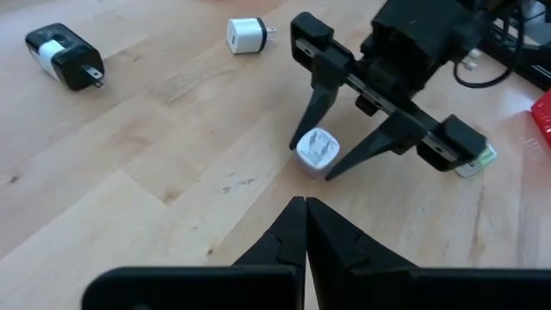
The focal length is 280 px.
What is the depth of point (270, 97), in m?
0.284
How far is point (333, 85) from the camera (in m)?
0.227
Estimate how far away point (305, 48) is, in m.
0.246
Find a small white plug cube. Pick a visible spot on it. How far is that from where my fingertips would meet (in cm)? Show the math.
Where the fingertips would meet: pixel (303, 206), depth ≈ 11.0 cm
Small white plug cube: pixel (318, 153), depth ≈ 22.2 cm
Forward = object depth - fingertip depth = 22.2 - 11.0 = 11.2 cm
Right of the fingertips ≈ 2.2 cm
Down from the fingertips ≈ -2.2 cm
Distance = sqrt(forward^2 + right^2 + down^2) = sqrt(11.2^2 + 2.2^2 + (-2.2)^2) = 11.6 cm
